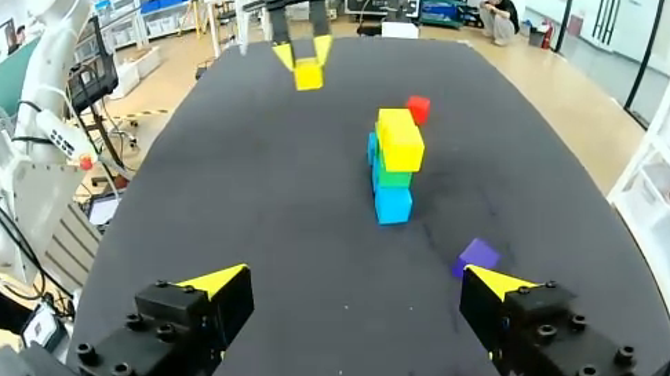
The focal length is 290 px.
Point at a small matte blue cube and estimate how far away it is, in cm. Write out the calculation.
Pixel: (393, 201)
Edges: (375, 205), (411, 205)
Size in the image = 411 - 375 = 36 px
Real size ≈ 3.5 cm
Depth = focal length × real size / size in the image = 290 × 3.5 / 36 = 28.2 cm
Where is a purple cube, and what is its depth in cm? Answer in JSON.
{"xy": [479, 254], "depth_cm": 23.2}
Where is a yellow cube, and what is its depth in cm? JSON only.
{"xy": [400, 135], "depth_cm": 25.3}
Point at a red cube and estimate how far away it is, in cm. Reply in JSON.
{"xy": [418, 105], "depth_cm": 41.3}
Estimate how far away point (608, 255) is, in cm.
25.4
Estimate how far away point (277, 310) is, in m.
0.216
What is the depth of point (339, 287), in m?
0.237
